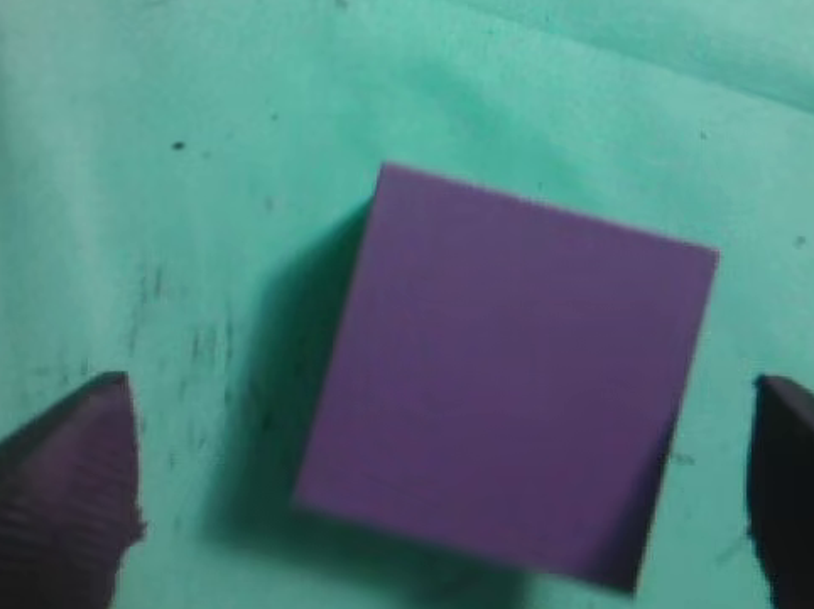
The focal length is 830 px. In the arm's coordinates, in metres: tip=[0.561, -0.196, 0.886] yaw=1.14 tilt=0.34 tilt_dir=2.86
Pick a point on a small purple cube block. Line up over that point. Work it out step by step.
Small purple cube block: pixel (507, 393)
Going straight down, the gripper lands at: (439, 339)
Gap right in the picture: about 0.011 m
Gap up in the picture: about -0.008 m
Picture right, in the arm's axes = (cos(yaw), sin(yaw)) = (cos(1.14), sin(1.14)) = (0.418, 0.909)
Picture up, in the arm's axes = (-sin(yaw), cos(yaw)) = (-0.909, 0.418)
Move = gap right * picture right + gap up * picture up = 0.011 * (0.418, 0.909) + (-0.008) * (-0.909, 0.418) = (0.012, 0.007) m
Target = tip + move = (0.561, -0.196) + (0.012, 0.007) = (0.573, -0.189) m
Distance to move = sqrt(0.012^2 + 0.007^2) = 0.014 m
Already lined up (within 0.02 m)? 0.014 < 0.02, so yes
